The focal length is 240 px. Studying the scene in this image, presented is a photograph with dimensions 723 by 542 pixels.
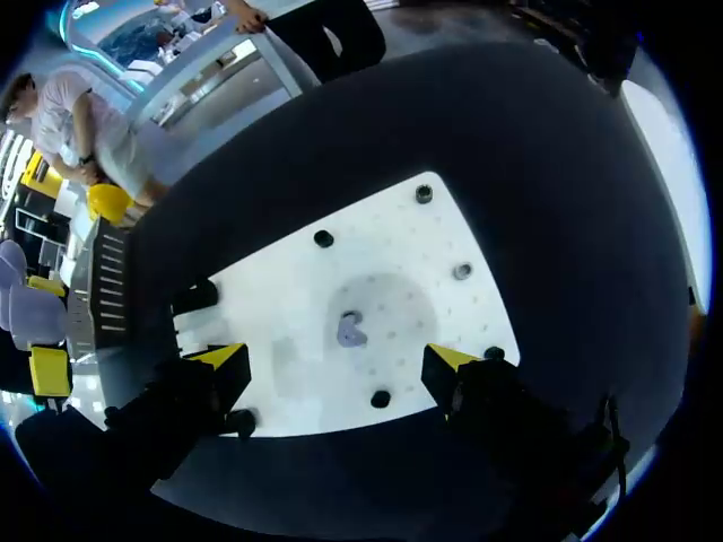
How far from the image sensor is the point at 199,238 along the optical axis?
0.230 metres

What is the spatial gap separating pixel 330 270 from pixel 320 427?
0.400 feet

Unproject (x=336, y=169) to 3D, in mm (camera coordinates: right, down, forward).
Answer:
(-10, -82, 196)

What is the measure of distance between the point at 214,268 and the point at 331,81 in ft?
0.836

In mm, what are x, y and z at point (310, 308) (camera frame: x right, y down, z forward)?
(-27, 32, 170)

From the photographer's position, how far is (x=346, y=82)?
22.2 centimetres

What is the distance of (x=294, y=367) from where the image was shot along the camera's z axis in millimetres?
165

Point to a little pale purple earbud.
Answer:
(351, 330)

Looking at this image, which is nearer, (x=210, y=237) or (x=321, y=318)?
(x=321, y=318)

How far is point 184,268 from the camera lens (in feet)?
0.753

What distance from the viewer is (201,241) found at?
9.00 inches

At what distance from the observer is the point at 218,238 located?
0.723 feet

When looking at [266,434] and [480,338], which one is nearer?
[480,338]

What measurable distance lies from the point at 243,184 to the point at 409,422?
26.5 cm

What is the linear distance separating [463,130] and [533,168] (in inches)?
2.83

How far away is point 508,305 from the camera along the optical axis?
13.6 cm

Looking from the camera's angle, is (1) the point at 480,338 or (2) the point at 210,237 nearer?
(1) the point at 480,338

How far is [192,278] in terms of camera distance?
0.222m
